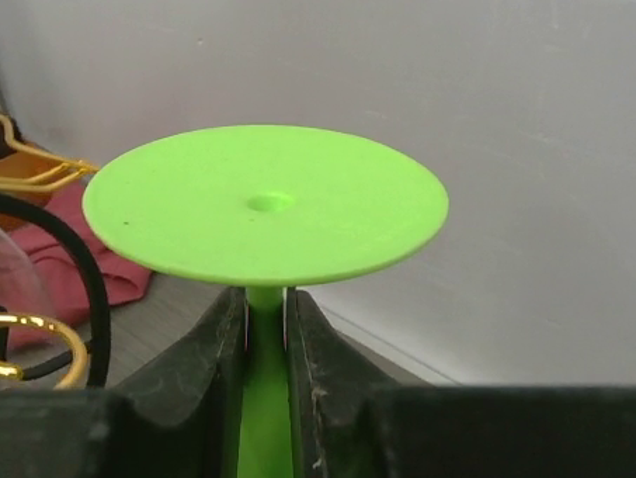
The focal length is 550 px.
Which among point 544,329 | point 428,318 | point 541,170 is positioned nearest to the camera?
point 541,170

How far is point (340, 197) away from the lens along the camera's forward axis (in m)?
0.116

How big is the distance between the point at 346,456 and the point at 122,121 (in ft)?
2.236

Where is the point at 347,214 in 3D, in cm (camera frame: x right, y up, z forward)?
(0.6, 0.5, 11.0)

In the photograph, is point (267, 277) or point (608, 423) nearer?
point (608, 423)

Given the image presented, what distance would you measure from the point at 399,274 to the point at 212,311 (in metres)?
0.389

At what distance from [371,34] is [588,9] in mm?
145

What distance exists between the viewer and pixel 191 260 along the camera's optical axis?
0.094 meters

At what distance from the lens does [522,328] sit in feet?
1.452

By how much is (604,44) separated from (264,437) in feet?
0.983

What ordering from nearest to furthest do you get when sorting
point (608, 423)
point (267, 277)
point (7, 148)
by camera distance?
1. point (608, 423)
2. point (267, 277)
3. point (7, 148)

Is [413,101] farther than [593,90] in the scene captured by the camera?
Yes

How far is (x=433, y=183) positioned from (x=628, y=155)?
0.879ft

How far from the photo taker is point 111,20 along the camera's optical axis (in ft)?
1.921

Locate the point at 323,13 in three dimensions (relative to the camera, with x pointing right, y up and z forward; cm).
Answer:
(0.4, 17.2, 42.1)

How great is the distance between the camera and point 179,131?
0.603 meters

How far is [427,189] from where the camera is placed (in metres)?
0.121

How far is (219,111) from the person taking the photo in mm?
546

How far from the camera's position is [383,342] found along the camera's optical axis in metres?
0.536

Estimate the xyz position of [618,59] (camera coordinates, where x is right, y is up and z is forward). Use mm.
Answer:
(167, 100, 318)

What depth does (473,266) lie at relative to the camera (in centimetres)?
44.5

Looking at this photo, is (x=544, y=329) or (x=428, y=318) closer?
(x=544, y=329)

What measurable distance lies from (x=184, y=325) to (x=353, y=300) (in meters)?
0.169
